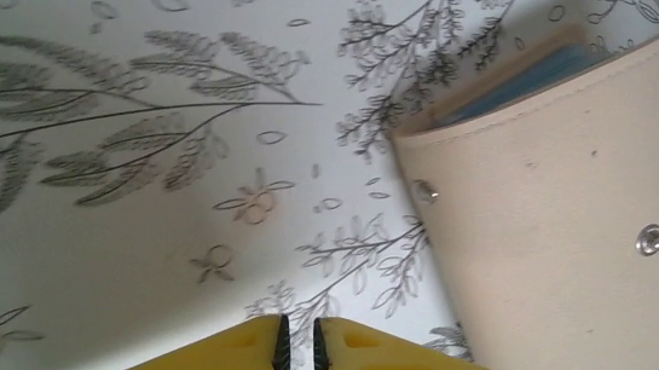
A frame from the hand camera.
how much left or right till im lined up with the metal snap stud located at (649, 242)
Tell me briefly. Roughly 3.7in to the right.
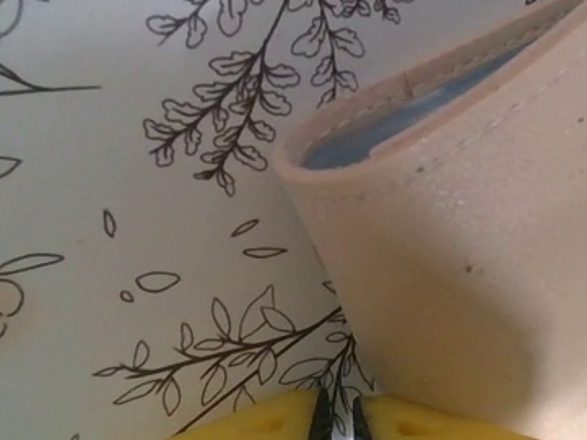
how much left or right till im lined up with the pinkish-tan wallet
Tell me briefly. Roughly 0.7in to the right.
